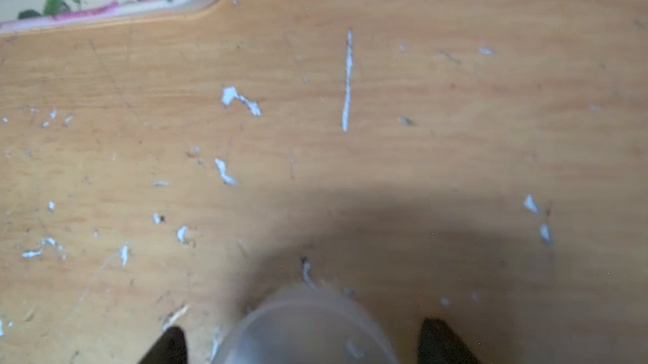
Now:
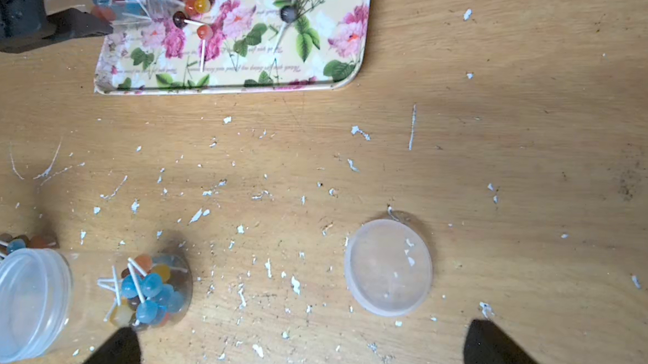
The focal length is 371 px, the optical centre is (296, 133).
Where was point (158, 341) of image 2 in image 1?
out of view
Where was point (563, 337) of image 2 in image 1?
out of view
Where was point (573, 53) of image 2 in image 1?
out of view
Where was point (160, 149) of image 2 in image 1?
out of view
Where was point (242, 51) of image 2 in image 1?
out of view
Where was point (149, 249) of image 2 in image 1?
out of view
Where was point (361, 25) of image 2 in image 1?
out of view
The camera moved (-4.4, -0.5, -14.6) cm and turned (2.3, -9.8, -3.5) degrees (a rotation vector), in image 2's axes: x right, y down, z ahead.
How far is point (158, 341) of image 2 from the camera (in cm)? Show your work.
In image 1: out of view, so can't triangulate
Estimated depth ≈ 29.8 cm
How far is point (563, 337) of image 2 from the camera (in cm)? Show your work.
In image 1: out of view, so can't triangulate
Estimated depth ≈ 19.8 cm
